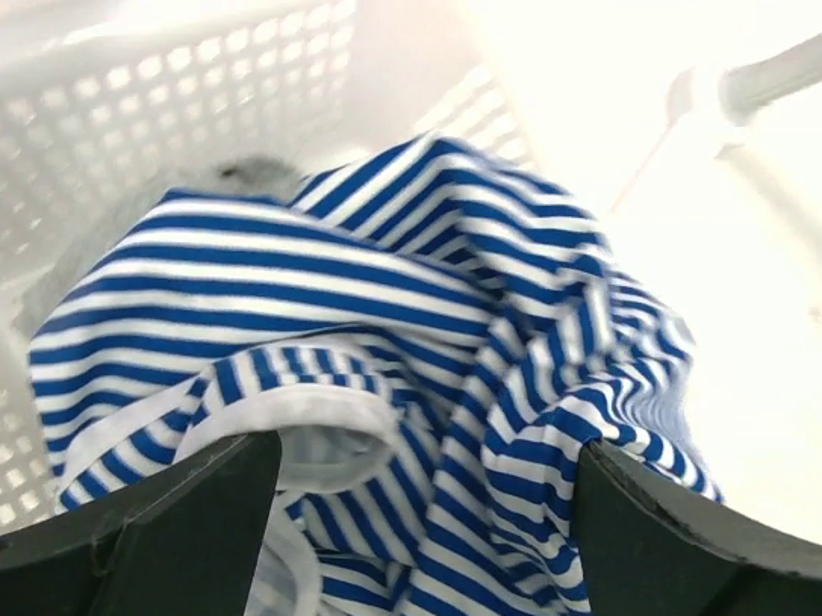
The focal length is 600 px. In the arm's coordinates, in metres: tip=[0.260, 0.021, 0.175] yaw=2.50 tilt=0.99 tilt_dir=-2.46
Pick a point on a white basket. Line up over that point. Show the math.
White basket: at (87, 97)
Spot straight below the gripper: (402, 435)
Offset right in the picture ≈ -0.092 m
Offset up in the picture ≈ 0.108 m
Picture right, in the arm's axes = (cos(yaw), sin(yaw)) = (cos(2.50), sin(2.50)) = (-0.801, 0.598)
Picture up, in the arm's axes = (-sin(yaw), cos(yaw)) = (-0.598, -0.801)
Move = offset right × picture right + offset up × picture up = -0.092 × (-0.801, 0.598) + 0.108 × (-0.598, -0.801) = (0.009, -0.142) m
New position = tip + move = (0.260, 0.021) + (0.009, -0.142) = (0.269, -0.121) m
Length of the move = √(0.009² + (-0.142)²) = 0.142 m
Lined up before moving (within 0.02 m)? 0.142 ≥ 0.02, so no
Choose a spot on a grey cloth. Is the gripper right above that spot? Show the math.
Grey cloth: at (255, 174)
Spot straight below the gripper: (402, 435)
Offset right in the picture ≈ -0.036 m
Offset up in the picture ≈ 0.113 m
Picture right, in the arm's axes = (cos(yaw), sin(yaw)) = (cos(2.50), sin(2.50)) = (-0.801, 0.598)
Picture up, in the arm's axes = (-sin(yaw), cos(yaw)) = (-0.598, -0.801)
Move = offset right × picture right + offset up × picture up = -0.036 × (-0.801, 0.598) + 0.113 × (-0.598, -0.801) = (-0.039, -0.112) m
New position = tip + move = (0.260, 0.021) + (-0.039, -0.112) = (0.221, -0.091) m
Length of the move = √((-0.039)² + (-0.112)²) = 0.119 m
Lined up (within 0.02 m)? 0.119 ≥ 0.02, so no
